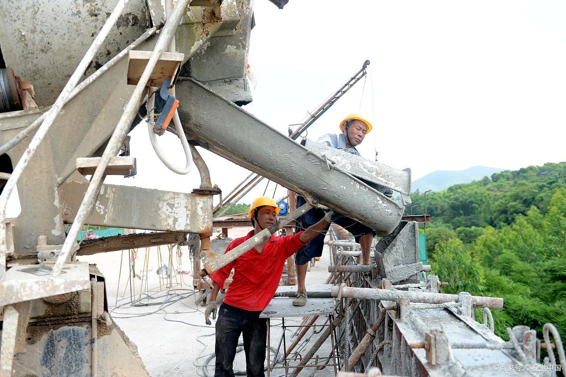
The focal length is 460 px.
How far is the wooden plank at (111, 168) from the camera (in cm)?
217.2
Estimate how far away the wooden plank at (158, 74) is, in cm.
243.2
